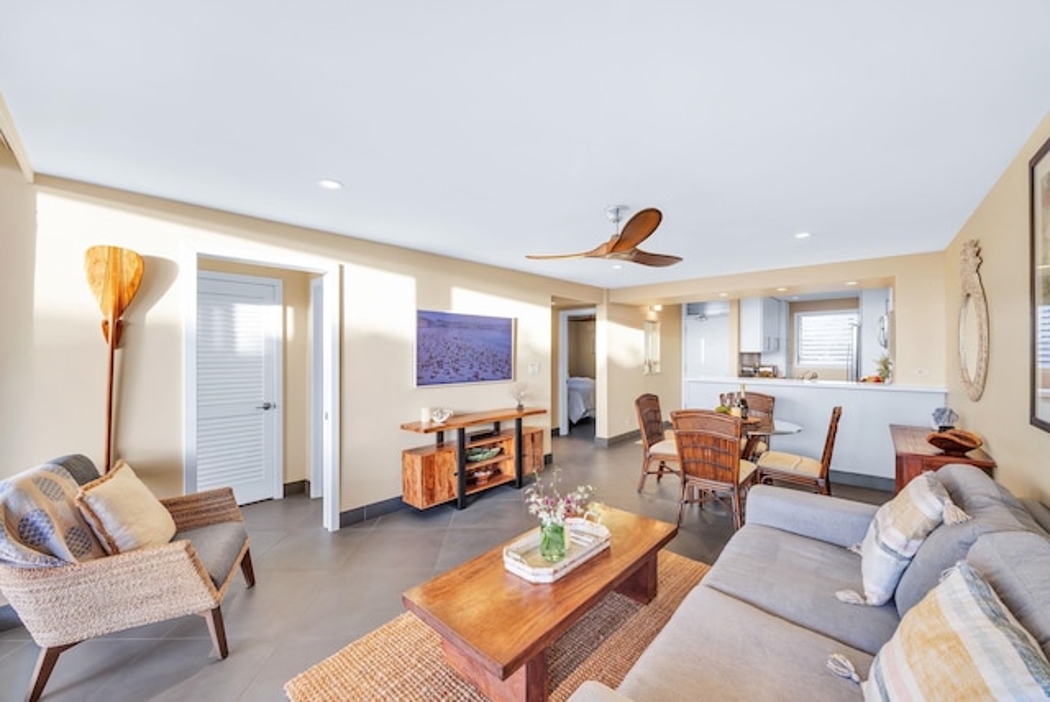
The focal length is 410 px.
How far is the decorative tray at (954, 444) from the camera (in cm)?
243.8
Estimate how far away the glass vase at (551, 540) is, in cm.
189.0
